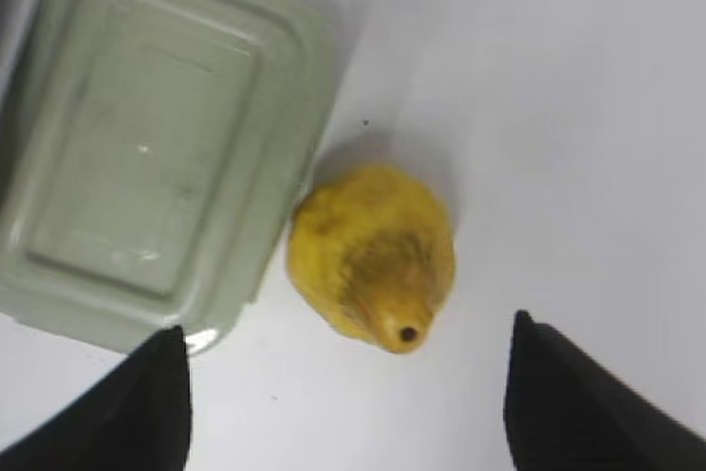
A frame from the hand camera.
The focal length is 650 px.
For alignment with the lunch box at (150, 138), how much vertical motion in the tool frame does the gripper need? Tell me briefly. About 0.9cm up.
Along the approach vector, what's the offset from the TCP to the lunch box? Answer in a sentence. That'd be 12.5cm.
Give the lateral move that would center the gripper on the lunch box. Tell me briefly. Maybe 6.9cm to the left.
